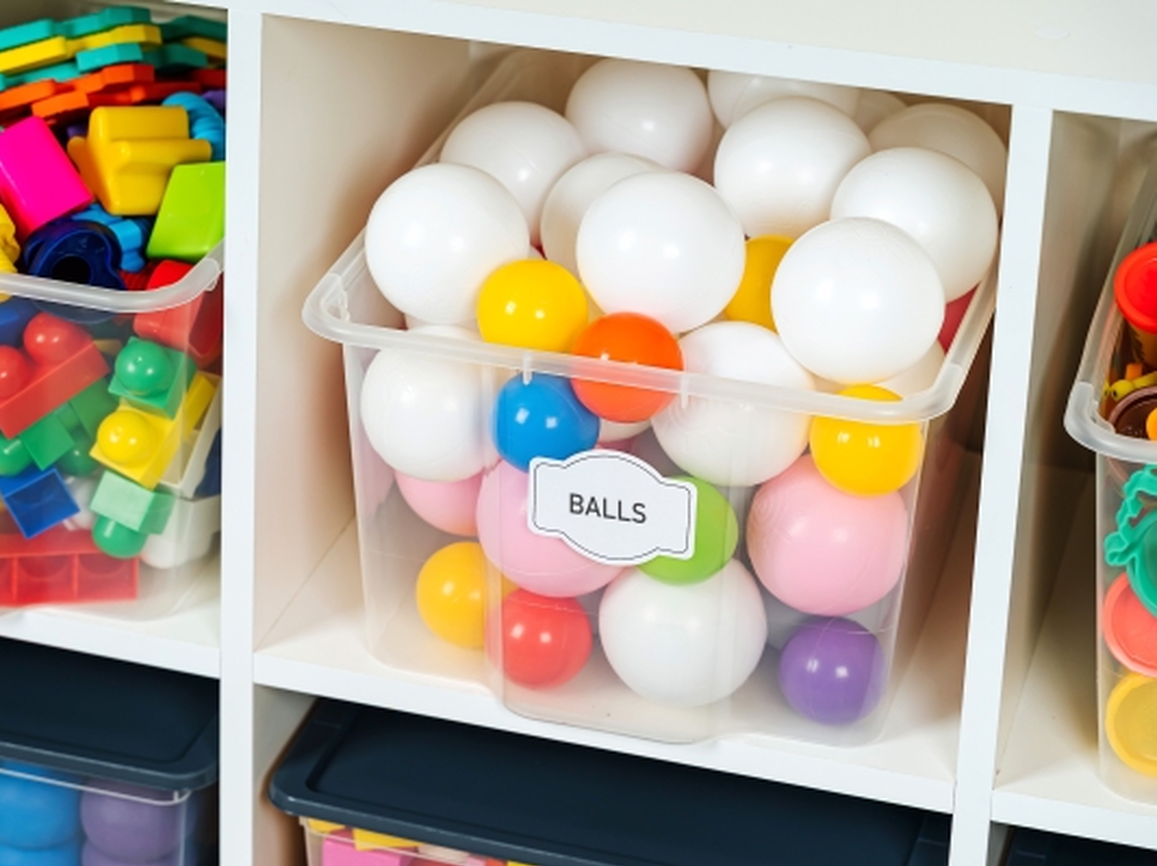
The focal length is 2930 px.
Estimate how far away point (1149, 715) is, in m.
1.25
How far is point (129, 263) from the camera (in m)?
1.36
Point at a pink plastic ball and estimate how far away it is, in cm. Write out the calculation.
Pixel: (825, 543)
Edges: (752, 515), (901, 569)
Apparent size = sqrt((901 - 752)**2 + (569 - 515)**2) = 158 px
Physical size ~ 6.8 cm
Depth = focal length * physical size / apparent size = 2930 * 6.8 / 158 = 126.1 cm
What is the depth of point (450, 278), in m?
1.28
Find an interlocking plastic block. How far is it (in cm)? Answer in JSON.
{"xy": [42, 571], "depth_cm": 137.1}
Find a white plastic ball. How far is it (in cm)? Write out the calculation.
Pixel: (858, 300)
Edges: (773, 291), (945, 311)
Apparent size = sqrt((945 - 773)**2 + (311 - 291)**2) = 173 px
Physical size ~ 7.1 cm
Depth = focal length * physical size / apparent size = 2930 * 7.1 / 173 = 120.2 cm
